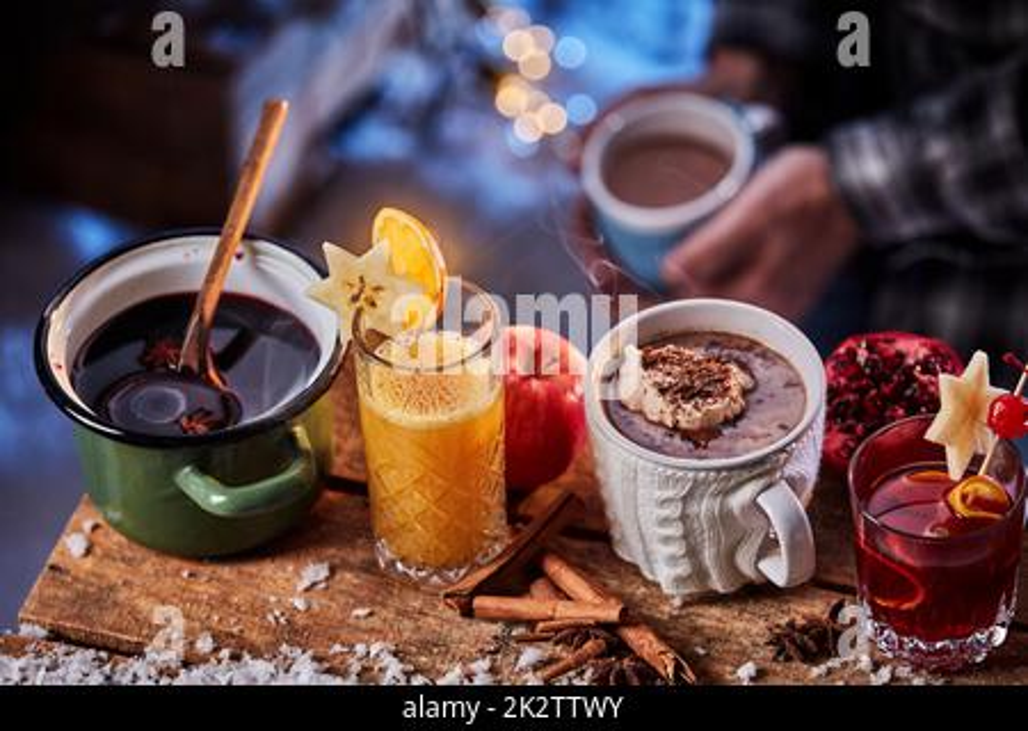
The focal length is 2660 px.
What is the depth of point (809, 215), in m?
1.599
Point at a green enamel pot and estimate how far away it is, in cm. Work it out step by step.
Location: (195, 464)
Edge pixels: (147, 238), (238, 551)
Size in pixels = √((238 − 147)² + (551 − 238)²) = 326 px
Actual size ≈ 14.4 cm
Depth = focal length × actual size / size in pixels = 2660 × 14.4 / 326 = 117.5 cm
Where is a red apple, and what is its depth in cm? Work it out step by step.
Location: (542, 405)
Edge pixels: (542, 330), (542, 483)
Size in pixels = 483 − 330 = 153 px
Actual size ≈ 7.0 cm
Depth = focal length × actual size / size in pixels = 2660 × 7.0 / 153 = 121.7 cm
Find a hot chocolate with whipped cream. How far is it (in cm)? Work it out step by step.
Location: (704, 396)
Edge pixels: (608, 394), (805, 396)
Size in pixels = √((805 − 608)² + (396 − 394)²) = 197 px
Actual size ≈ 8.6 cm
Depth = focal length × actual size / size in pixels = 2660 × 8.6 / 197 = 116.1 cm
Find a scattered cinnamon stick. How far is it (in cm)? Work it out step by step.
Location: (624, 631)
Edge pixels: (544, 556), (693, 684)
Size in pixels = √((693 − 544)² + (684 − 556)²) = 196 px
Actual size ≈ 8.5 cm
Depth = focal length × actual size / size in pixels = 2660 × 8.5 / 196 = 115.4 cm
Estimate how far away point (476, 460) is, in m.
1.163
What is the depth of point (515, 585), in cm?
119.2
